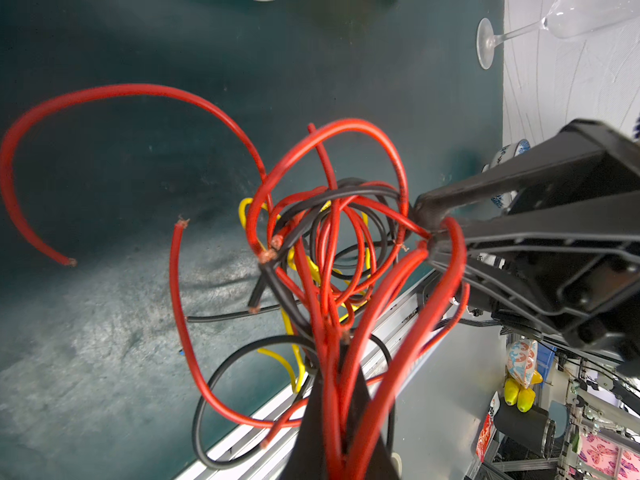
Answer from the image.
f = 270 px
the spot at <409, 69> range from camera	298 millimetres.
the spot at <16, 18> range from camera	119 millimetres.
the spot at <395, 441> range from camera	372 millimetres.
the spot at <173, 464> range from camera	189 millimetres.
